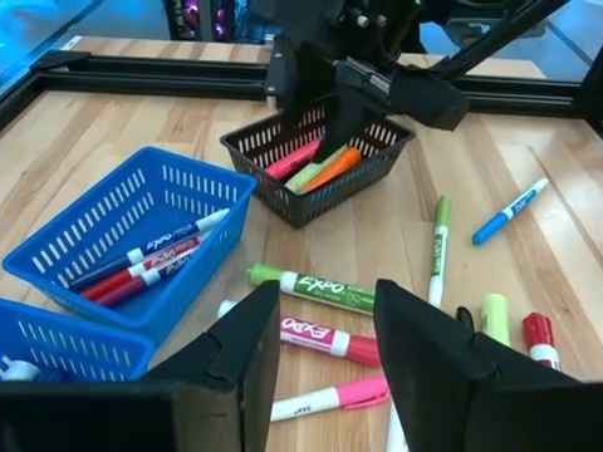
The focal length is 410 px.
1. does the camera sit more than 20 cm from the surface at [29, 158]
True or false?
True
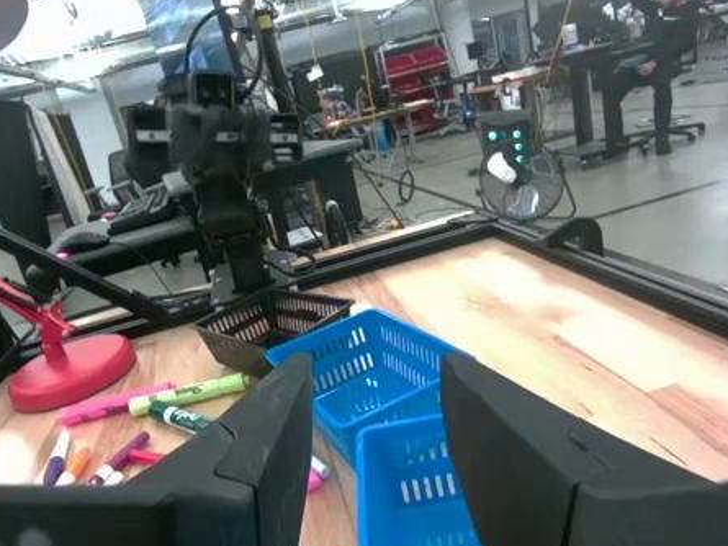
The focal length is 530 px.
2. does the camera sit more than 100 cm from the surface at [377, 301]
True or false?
False
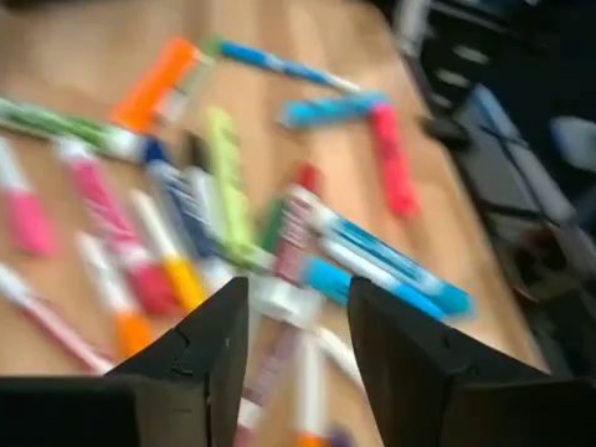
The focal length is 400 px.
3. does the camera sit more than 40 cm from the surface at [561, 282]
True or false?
False
